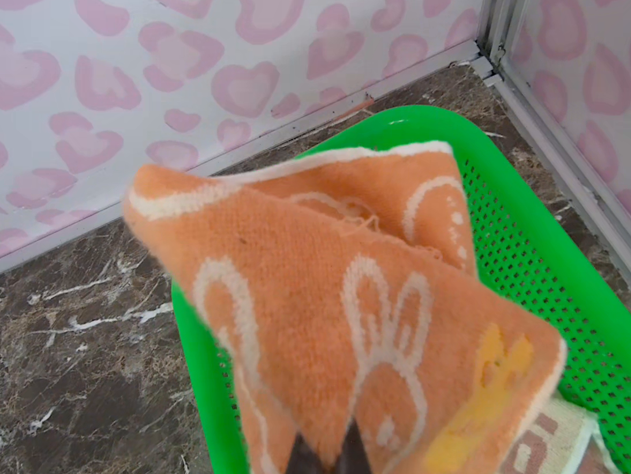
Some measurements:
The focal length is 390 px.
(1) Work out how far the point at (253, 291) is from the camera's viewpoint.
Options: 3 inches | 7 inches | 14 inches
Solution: 3 inches
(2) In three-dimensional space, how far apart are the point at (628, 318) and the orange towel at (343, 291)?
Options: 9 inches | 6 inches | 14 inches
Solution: 9 inches
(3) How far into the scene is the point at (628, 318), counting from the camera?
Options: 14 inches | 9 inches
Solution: 9 inches
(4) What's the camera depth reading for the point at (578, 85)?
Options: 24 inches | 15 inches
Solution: 15 inches
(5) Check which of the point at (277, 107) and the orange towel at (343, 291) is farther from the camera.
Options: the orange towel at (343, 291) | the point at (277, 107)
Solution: the point at (277, 107)
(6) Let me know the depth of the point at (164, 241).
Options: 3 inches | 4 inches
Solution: 4 inches
